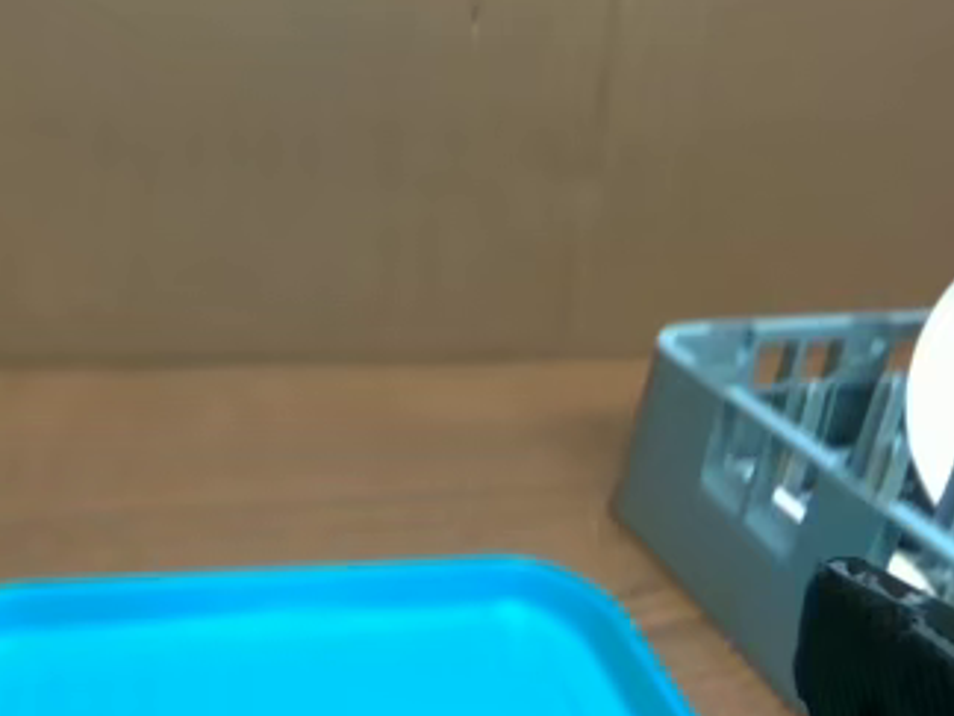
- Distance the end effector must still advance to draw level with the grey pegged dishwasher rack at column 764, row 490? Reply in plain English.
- 26.3 cm more.
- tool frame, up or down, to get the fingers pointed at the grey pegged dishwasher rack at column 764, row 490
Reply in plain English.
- Shift down.
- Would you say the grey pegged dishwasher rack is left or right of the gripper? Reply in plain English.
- Right, as far as I can tell.
